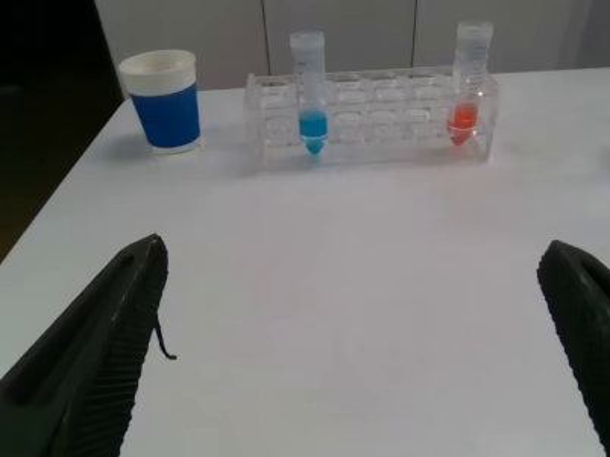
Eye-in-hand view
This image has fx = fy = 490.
What length does the blue-sleeved cup have? In cm, please.
10.7

need width of the blue-sleeved cup
In cm, please.
6.3

How far into the scene is the blue-sleeved cup, counting from the camera? In cm, please.
52.2

